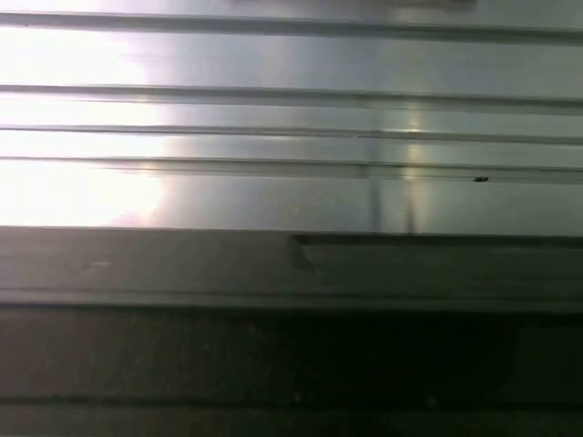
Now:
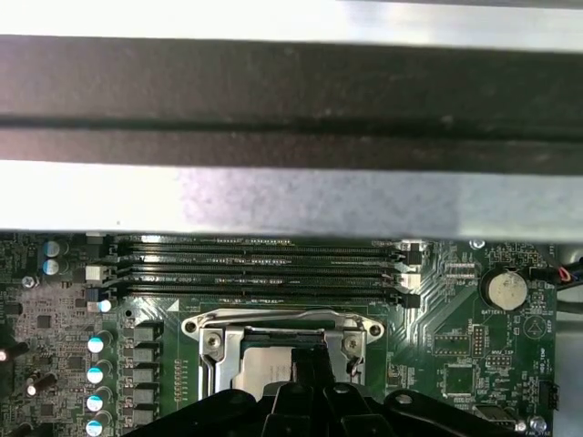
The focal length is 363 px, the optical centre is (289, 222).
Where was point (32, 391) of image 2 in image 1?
out of view
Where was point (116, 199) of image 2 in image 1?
out of view
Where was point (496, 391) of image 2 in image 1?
out of view
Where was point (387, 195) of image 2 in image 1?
out of view
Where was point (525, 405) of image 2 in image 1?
out of view
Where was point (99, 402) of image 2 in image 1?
out of view
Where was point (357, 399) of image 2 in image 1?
on the gripper
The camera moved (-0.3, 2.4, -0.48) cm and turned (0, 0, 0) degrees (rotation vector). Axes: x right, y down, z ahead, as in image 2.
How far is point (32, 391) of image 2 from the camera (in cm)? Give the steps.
Match in image 1: out of view, so can't triangulate
Depth ≈ 17.0 cm
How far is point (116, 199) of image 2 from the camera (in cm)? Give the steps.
Match in image 1: out of view, so can't triangulate
Depth ≈ 3.4 cm
